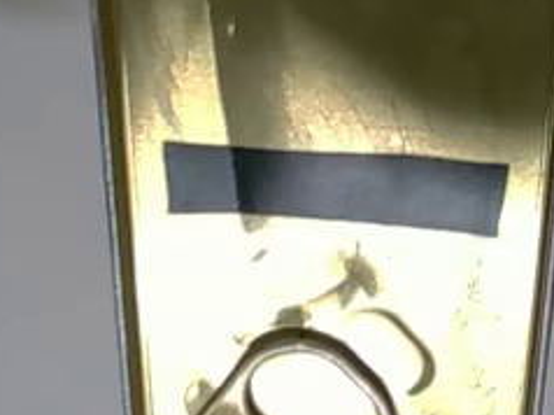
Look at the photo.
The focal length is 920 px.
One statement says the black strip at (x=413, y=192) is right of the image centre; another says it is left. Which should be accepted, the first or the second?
the first

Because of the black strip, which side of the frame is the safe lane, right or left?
left

